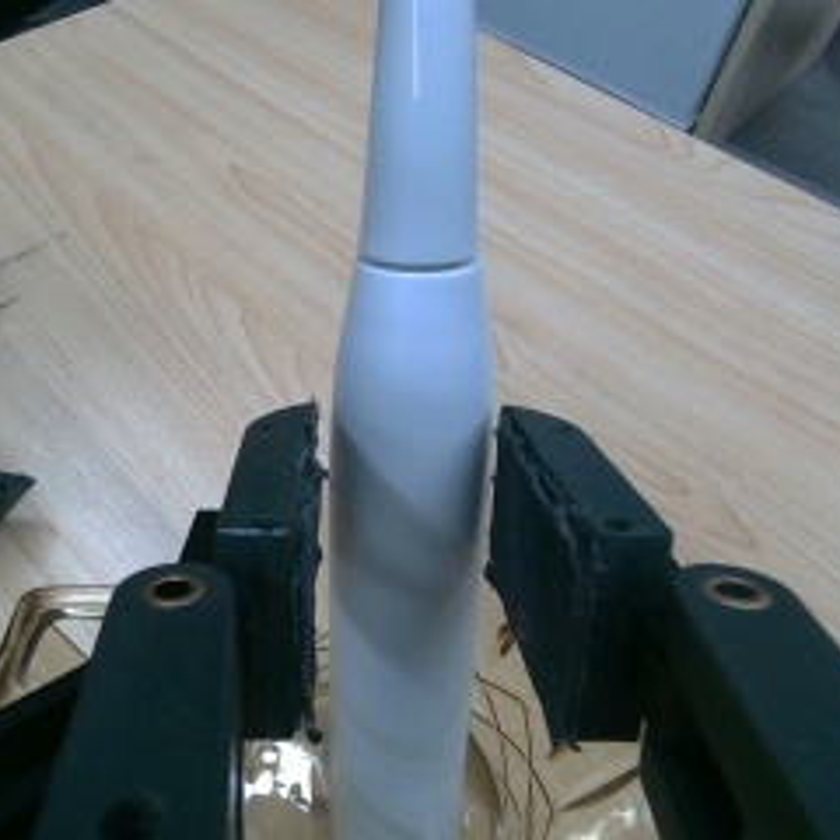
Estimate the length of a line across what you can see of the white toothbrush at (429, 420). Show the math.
Actual size ~ 1.9 cm
Edge pixels: (335, 416), (493, 424)
Size in the image = sqrt((493 - 335)**2 + (424 - 416)**2) = 158 px
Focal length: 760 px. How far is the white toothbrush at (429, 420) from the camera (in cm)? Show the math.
Distance = focal length * actual size / size in the image = 760 * 1.9 / 158 = 9.1 cm
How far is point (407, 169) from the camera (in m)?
0.084
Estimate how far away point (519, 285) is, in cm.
30.0
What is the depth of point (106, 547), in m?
0.226
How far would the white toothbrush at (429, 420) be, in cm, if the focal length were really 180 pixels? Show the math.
Distance = focal length * actual size / size in the image = 180 * 1.9 / 158 = 2.2 cm
